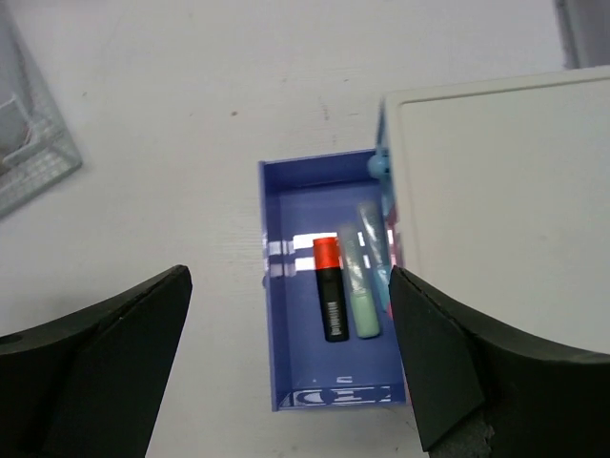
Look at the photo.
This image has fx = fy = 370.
Which one is closer up, point x=93, y=203 or the white drawer box @ x=496, y=191? The white drawer box @ x=496, y=191, by the look of it.
Tell me how far into the scene point x=67, y=53 sits, measured from the camera. Looks like 50.1 cm.
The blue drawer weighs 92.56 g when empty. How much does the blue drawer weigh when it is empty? The blue drawer weighs 92.56 g when empty.
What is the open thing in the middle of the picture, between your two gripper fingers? A blue drawer or tray
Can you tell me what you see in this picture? Two dark gripper fingers frame an open blue drawer holding a few marker-like sticks, beside a white box on a pale table.
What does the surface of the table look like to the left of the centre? It is plain and pale, with no bold pattern.
I want to know how far the orange-capped marker @ x=330, y=300 is from the camera. It's 37.8 cm away.
does point x=360, y=175 sit further than 60 cm away from the lens No.
